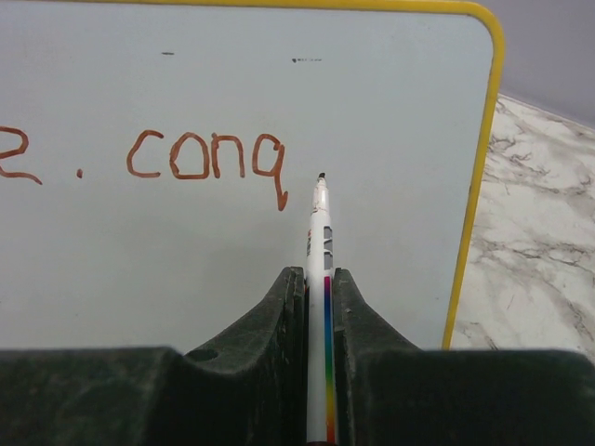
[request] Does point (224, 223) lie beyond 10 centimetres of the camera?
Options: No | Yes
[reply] Yes
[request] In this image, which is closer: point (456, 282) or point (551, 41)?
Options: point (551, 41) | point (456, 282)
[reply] point (456, 282)
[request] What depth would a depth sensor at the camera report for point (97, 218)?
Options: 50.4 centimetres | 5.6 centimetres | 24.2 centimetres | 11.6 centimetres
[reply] 24.2 centimetres
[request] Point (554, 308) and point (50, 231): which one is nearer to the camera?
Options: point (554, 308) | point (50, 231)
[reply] point (50, 231)
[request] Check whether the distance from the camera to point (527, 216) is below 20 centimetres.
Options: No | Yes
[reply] No
